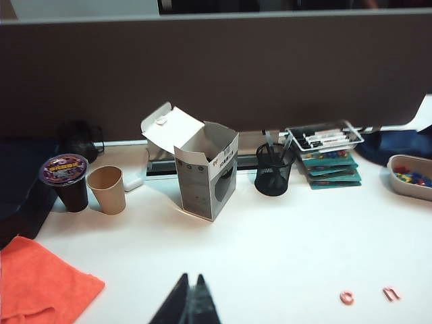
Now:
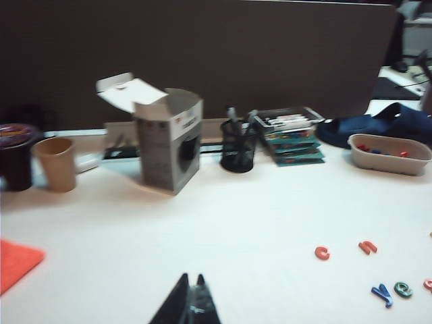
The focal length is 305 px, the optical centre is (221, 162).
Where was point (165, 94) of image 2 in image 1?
[203, 125]
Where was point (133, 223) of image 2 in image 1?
[175, 253]
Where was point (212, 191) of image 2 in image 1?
[247, 218]
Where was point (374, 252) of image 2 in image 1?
[398, 299]
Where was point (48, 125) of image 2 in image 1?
[95, 136]
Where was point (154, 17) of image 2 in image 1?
[193, 41]
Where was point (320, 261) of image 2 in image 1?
[344, 305]
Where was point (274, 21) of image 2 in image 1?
[317, 38]
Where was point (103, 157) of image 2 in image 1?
[147, 173]
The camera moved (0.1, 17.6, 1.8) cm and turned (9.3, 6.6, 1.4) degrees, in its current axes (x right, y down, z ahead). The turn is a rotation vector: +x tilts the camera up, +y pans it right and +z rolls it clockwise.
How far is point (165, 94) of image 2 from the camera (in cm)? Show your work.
Match in image 1: (203, 125)
Lens distortion: small
Corrected for the turn = (203, 125) rotated by (-9.3, -6.6, -1.4) degrees = (167, 175)
Shift in y = 175 − 94 = 81 px
Pixels from centre = 175 − 162 = 13 px
Depth = (focal length × move down − pixels from centre × move ahead) / shift = (305 × 17.6 − 13 × 1.8) / 81 = (5368 − 23.4) / 81 = 5344.6 / 81 = 66.0 cm
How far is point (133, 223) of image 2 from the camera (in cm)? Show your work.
Match in image 1: (175, 253)
Lens distortion: small
Corrected for the turn = (175, 253) rotated by (-9.3, -6.6, -1.4) degrees = (137, 315)
Shift in y = 315 − 223 = 92 px
Pixels from centre = 315 − 162 = 153 px
Depth = (focal length × move down − pixels from centre × move ahead) / shift = (305 × 17.6 − 153 × 1.8) / 92 = (5368 − 275.4) / 92 = 5092.6 / 92 = 55.4 cm
